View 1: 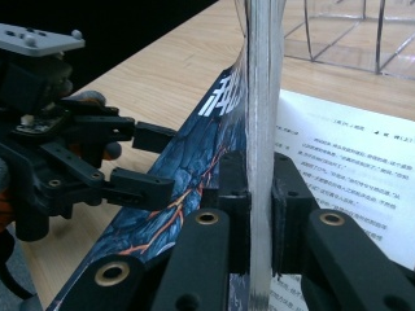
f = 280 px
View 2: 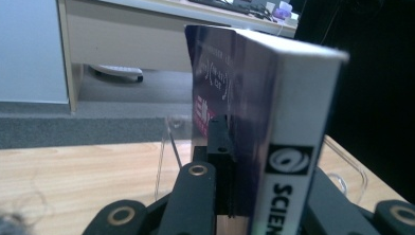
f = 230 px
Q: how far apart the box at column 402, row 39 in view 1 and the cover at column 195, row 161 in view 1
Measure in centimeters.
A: Close to 28.4 cm.
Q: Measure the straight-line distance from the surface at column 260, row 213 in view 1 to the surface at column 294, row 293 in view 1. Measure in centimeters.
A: Close to 9.8 cm.
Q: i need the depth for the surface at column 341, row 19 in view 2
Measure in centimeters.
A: About 130.1 cm from the camera.
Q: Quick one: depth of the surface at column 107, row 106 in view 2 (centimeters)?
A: Estimated at 160.6 cm.
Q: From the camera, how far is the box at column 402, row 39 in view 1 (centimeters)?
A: Estimated at 30.1 cm.
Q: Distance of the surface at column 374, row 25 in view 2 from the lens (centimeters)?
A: Estimated at 123.2 cm.
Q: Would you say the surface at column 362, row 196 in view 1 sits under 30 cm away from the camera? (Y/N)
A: Y
